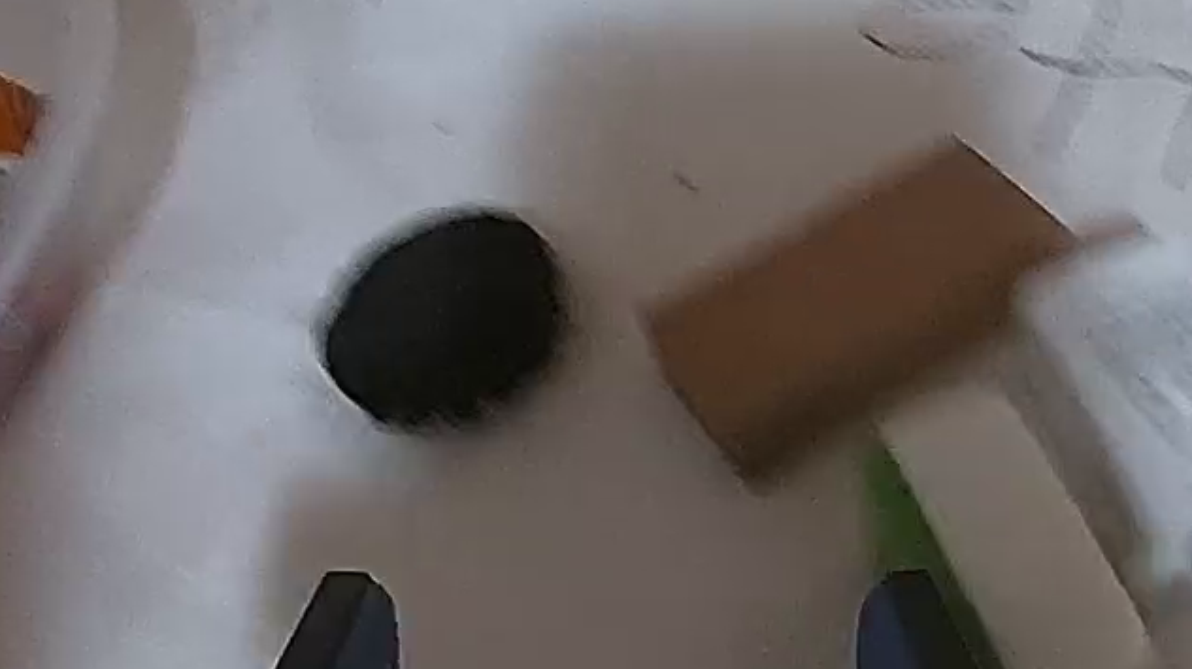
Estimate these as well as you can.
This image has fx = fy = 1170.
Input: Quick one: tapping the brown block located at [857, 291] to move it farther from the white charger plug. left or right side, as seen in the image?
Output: Right.
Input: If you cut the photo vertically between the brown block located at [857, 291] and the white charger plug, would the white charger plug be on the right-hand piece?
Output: Yes.
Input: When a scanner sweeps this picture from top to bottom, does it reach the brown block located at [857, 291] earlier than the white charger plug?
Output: Yes.
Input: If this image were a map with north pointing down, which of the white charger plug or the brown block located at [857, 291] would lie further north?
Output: The white charger plug.
